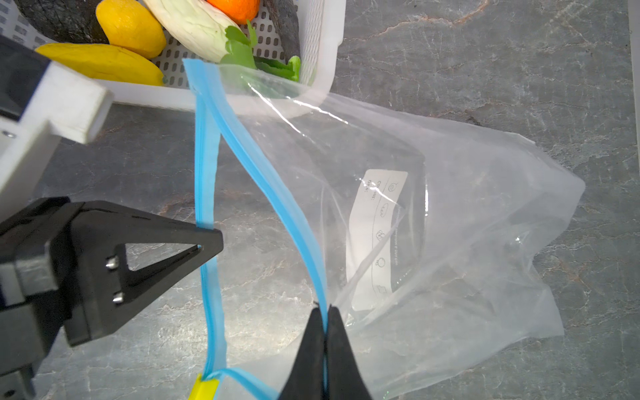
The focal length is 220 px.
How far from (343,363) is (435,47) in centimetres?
35.6

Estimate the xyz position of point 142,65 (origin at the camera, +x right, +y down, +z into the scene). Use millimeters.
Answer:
(-178, -117, 220)

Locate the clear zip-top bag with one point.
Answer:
(450, 225)

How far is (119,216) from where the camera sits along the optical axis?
13.3 cm

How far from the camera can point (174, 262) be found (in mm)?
162

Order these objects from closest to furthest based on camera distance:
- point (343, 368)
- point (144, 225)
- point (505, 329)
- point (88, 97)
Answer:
point (343, 368) → point (88, 97) → point (144, 225) → point (505, 329)

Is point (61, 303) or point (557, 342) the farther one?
point (557, 342)

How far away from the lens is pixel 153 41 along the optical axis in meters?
0.239

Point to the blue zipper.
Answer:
[206,173]

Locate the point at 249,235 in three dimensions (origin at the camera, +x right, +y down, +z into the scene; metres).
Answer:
(-0.083, 0.046, 0.254)

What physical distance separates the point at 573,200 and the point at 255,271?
1.322 feet

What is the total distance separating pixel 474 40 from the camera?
0.999 ft

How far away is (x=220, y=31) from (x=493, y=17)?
0.359m

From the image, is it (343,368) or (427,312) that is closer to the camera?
(343,368)

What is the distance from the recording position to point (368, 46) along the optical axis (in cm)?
29.2

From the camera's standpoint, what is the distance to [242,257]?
25.0 centimetres

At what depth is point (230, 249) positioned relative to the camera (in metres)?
0.251

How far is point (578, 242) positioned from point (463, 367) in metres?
0.207

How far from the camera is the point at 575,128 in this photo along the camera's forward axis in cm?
30.0
